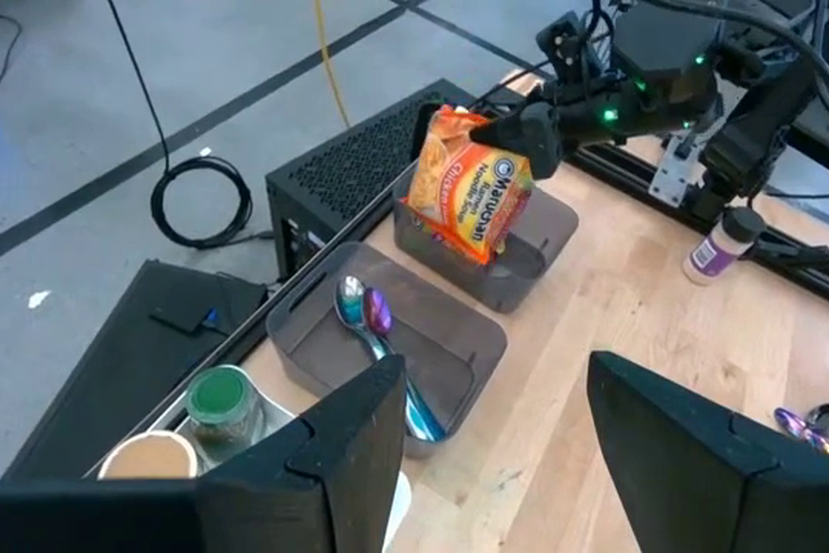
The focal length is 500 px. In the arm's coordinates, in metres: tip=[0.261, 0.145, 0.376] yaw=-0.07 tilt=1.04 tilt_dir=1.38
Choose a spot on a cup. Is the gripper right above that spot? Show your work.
Cup: at (154, 460)
Where the gripper would land: below the image
Error right in the image ≈ -0.155 m
Error up in the image ≈ 0.060 m
Image right, in the arm's axes = (cos(yaw), sin(yaw)) = (cos(-0.07), sin(-0.07)) = (0.998, -0.070)
Image up, in the arm's axes = (-sin(yaw), cos(yaw)) = (0.070, 0.998)
Move = error right × image right + error up × image up = -0.155 × (0.998, -0.070) + 0.060 × (0.070, 0.998) = (-0.150, 0.071) m
Goal = tip + move = (0.261, 0.145) + (-0.150, 0.071) = (0.111, 0.216) m
Length of the move = √((-0.150)² + 0.071²) = 0.166 m
Lined up (within 0.02 m)? 0.166 ≥ 0.02, so no
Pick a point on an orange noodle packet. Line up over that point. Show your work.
Orange noodle packet: at (473, 183)
Where the gripper would land: below the image
Error right in the image ≈ 0.061 m
Error up in the image ≈ 0.343 m
Image right, in the arm's axes = (cos(yaw), sin(yaw)) = (cos(-0.07), sin(-0.07)) = (0.998, -0.070)
Image up, in the arm's axes = (-sin(yaw), cos(yaw)) = (0.070, 0.998)
Move = error right × image right + error up × image up = 0.061 × (0.998, -0.070) + 0.343 × (0.070, 0.998) = (0.085, 0.338) m
Goal = tip + move = (0.261, 0.145) + (0.085, 0.338) = (0.346, 0.483) m
Length of the move = √(0.085² + 0.338²) = 0.349 m
Lined up to begin with (within 0.02 m)? 0.349 ≥ 0.02, so no
